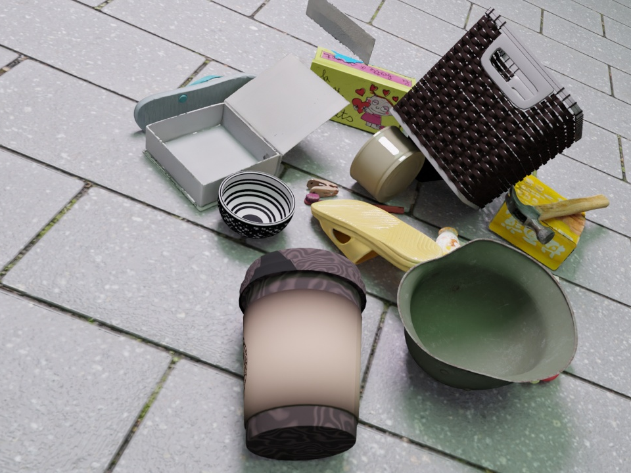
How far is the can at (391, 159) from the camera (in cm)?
112.0
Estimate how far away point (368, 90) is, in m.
1.213
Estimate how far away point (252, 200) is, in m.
0.934
